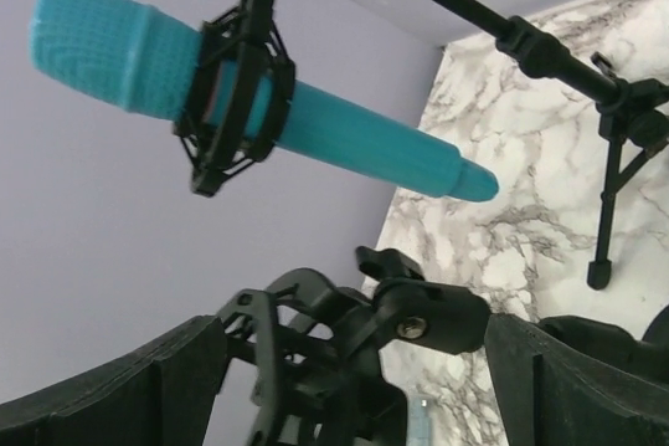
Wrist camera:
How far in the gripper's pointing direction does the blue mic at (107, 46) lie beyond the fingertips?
103 millimeters
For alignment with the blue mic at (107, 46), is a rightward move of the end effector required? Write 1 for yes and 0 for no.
0
